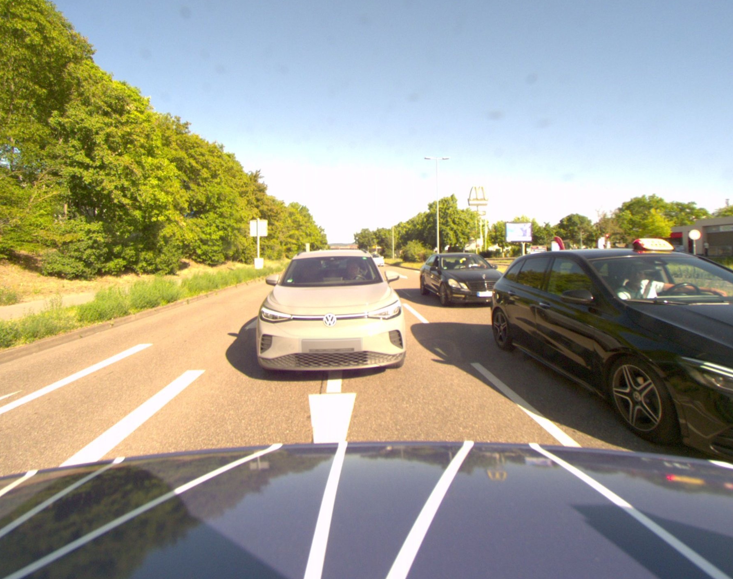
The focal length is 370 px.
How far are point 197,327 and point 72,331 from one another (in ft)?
8.13

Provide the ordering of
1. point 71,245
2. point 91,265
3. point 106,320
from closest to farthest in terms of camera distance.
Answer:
point 106,320 → point 71,245 → point 91,265

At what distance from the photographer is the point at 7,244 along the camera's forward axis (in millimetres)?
12093

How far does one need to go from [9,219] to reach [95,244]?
4.41 metres

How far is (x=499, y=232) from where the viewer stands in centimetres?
7832

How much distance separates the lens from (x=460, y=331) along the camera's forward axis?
26.0ft

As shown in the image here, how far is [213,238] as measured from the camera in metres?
30.2

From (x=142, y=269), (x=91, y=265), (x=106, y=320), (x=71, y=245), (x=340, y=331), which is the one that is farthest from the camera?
(x=142, y=269)

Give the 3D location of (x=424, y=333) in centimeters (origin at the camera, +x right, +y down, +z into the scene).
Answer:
(114, 86, 772)

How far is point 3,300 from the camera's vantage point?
10.1 meters

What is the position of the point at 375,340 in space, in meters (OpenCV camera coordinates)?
(0.09, 0.57, 4.31)

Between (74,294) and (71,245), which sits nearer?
(74,294)

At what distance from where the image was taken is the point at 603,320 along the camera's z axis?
3.67m

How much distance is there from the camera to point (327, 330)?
4.19 m

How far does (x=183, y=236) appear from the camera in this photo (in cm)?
2060

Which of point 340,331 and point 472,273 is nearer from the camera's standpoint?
point 340,331

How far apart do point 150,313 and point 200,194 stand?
61.1 ft

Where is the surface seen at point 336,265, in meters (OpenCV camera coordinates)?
(-0.50, -0.40, 5.91)

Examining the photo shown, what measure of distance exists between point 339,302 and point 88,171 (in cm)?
1376

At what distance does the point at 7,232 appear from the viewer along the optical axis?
12.2m

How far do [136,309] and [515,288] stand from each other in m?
9.16

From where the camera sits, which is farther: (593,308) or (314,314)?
(593,308)

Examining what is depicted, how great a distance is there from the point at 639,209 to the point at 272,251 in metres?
63.3
